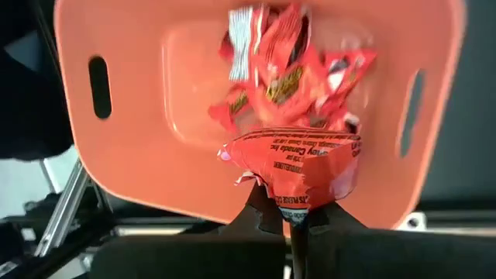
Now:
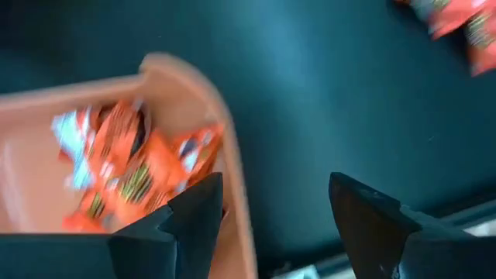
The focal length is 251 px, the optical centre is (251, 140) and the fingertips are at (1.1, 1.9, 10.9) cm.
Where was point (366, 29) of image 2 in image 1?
out of view
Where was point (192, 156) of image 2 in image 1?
[339, 75]
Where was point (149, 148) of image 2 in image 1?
[305, 57]
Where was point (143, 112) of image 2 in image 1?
[308, 20]
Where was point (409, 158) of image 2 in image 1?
out of view
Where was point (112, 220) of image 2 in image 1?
[244, 120]
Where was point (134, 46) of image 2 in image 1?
out of view
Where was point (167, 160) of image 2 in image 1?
[317, 72]
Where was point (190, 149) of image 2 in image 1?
[339, 68]
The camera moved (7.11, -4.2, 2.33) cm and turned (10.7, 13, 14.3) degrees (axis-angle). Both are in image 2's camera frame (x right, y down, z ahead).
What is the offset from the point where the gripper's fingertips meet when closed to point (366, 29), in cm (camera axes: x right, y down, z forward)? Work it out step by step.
Same point in image 1: out of view, so can't triangulate
Depth by eye ≈ 23.4 cm
Right of the camera ≈ 10.8 cm
Down from the camera ≈ -10.5 cm
Offset = (right, down, depth) - fingertips = (10.8, -10.5, 23.4) - (1.1, 1.9, 10.9) = (9.7, -12.4, 12.5) cm
Would closing now pinch that exact spot? no
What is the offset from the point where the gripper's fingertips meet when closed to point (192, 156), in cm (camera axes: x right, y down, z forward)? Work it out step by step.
Same point in image 1: (339, 75)
Lens distortion: small
With the camera's turn undone = (339, 75) rotated by (-10.7, -13, -14.3) degrees = (266, 113)
Parallax in x = 266 - 192 = 74 px
Pixels from centre = 266 - 251 = 15 px
Depth = (focal length * move right - pixels from centre * move ahead) / parallax = (251 * 7.11 - 15 * 2.33) / 74 = (1784.61 - 34.95) / 74 = 1749.66 / 74 = 23.6 cm
Right of the camera = (x - centre x) * depth / focal length = (192 - 251) * 23.6 / 251 = -5.5 cm
Down from the camera = (y - centre y) * depth / focal length = (156 - 140) * 23.6 / 251 = 1.5 cm
Offset = (right, down, depth) - fingertips = (-5.5, 1.5, 23.6) - (1.1, 1.9, 10.9) = (-6.6, -0.4, 12.7) cm
Would closing now pinch that exact spot? no
